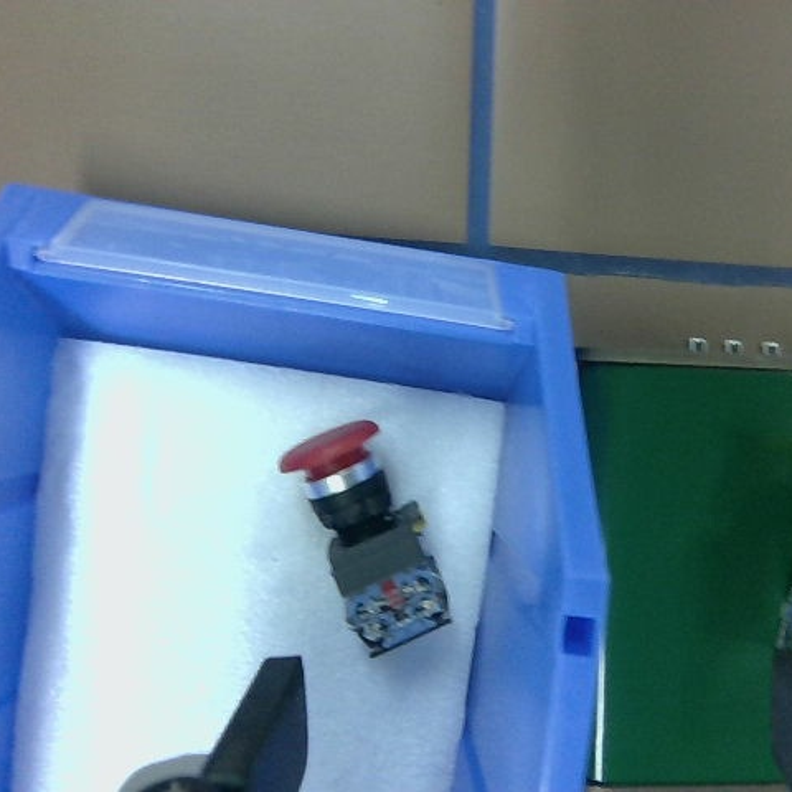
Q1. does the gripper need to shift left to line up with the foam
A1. yes

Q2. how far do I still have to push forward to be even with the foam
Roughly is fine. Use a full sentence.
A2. The fingertips would draw level with the foam after a forward move of 12 centimetres.

